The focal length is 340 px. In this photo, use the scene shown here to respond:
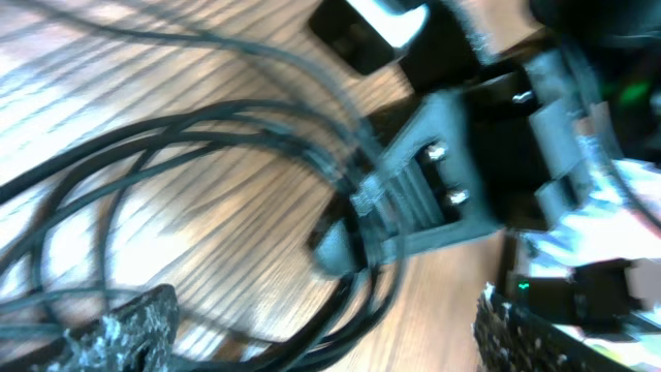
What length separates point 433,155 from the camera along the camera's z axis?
5.33 inches

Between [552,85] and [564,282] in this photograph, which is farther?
[564,282]

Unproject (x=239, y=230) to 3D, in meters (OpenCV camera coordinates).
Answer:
(-0.049, 0.023, 0.178)

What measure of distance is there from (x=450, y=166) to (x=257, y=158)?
0.109 metres

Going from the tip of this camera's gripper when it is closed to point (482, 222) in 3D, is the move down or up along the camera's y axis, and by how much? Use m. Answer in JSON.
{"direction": "up", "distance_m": 0.019}

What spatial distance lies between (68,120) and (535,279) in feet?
1.781

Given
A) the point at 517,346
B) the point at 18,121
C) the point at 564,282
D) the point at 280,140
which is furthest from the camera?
the point at 564,282

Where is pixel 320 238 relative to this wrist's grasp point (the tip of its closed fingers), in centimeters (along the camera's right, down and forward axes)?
(-0.3, -1.4, 3.3)

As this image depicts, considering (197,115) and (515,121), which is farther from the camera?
(197,115)

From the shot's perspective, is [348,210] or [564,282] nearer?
[348,210]

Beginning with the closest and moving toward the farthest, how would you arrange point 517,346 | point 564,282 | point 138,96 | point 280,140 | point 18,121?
point 517,346 < point 18,121 < point 138,96 < point 280,140 < point 564,282

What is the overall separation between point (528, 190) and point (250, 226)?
0.134 meters

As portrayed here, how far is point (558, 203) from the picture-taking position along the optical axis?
127mm

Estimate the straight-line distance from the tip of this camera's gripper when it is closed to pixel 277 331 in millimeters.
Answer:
107

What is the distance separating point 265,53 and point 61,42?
0.108 m

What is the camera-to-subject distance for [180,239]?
0.154m

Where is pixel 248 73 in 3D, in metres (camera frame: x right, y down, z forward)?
(-0.049, -0.067, 0.199)

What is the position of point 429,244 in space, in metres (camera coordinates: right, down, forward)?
(0.040, 0.024, 0.139)

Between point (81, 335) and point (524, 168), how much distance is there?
5.67 inches

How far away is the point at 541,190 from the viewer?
0.124m

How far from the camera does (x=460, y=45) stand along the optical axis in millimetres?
149

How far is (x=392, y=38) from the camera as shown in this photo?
0.144 m

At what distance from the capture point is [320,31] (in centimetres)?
15.8

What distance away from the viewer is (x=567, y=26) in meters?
0.156

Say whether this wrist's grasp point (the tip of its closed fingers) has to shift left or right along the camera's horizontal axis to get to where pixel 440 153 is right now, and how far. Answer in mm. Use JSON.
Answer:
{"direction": "right", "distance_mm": 45}

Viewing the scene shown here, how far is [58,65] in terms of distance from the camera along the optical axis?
12.8 centimetres
